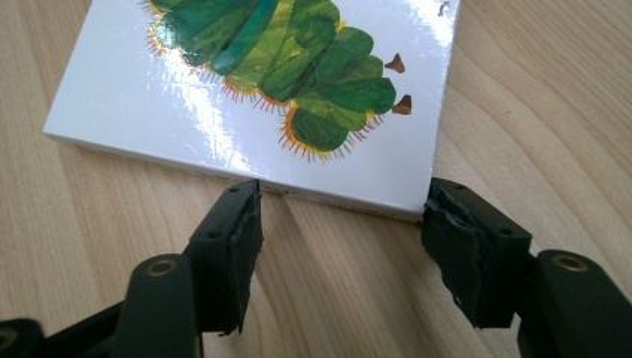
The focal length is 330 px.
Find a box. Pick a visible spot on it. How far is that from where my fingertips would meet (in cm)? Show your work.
Where the fingertips would meet: at (341, 197), depth ≈ 11.2 cm
Box: at (303, 130), depth ≈ 10.0 cm
Forward = object depth - fingertip depth = 10.0 - 11.2 = -1.2 cm
Right of the fingertips ≈ -1.3 cm
Down from the fingertips ≈ -2.1 cm
Total distance = √(forward² + right² + down²) = √((-1.2)² + (-1.3)² + (-2.1)²) = 2.7 cm
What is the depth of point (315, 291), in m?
0.103
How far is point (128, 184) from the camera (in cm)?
11.8
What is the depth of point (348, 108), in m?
0.100
